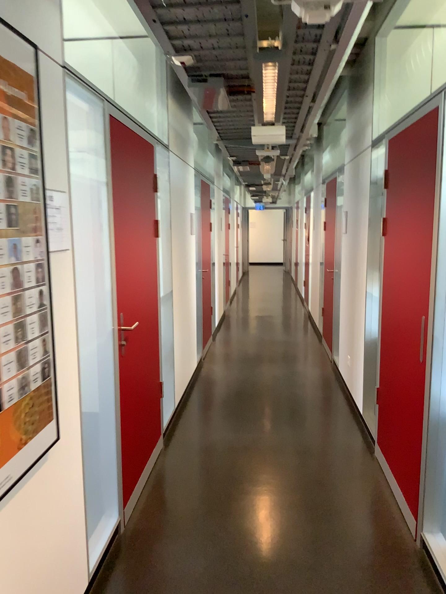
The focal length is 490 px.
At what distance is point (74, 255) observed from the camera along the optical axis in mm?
2008

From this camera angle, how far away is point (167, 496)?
9.51 ft

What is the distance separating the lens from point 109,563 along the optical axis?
7.64 feet

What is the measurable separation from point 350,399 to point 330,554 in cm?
198

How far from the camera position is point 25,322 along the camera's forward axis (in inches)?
58.5

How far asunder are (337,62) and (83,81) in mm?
1109

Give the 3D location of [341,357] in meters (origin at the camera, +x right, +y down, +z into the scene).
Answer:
(1.17, 0.65, 4.84)

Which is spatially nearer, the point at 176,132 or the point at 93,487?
the point at 93,487

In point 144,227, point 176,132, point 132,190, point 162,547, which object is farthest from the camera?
point 176,132

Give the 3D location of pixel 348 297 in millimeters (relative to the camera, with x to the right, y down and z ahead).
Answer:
(1100, 57, 4305)

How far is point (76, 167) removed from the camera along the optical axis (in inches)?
80.0

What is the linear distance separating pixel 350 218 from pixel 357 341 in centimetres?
104

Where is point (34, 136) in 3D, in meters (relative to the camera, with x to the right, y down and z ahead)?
(-0.58, -0.48, 1.54)

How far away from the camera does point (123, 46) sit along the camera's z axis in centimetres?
377

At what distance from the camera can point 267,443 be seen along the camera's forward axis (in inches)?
142

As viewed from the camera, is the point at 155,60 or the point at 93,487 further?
the point at 155,60

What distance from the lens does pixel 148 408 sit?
314 centimetres

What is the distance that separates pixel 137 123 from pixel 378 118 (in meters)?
1.96

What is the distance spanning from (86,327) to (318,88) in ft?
5.65

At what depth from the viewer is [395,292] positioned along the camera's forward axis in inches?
107

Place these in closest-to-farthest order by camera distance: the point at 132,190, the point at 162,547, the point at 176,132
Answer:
the point at 162,547 < the point at 132,190 < the point at 176,132

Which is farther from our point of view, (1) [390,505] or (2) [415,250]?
(1) [390,505]

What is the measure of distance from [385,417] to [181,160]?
2.76m
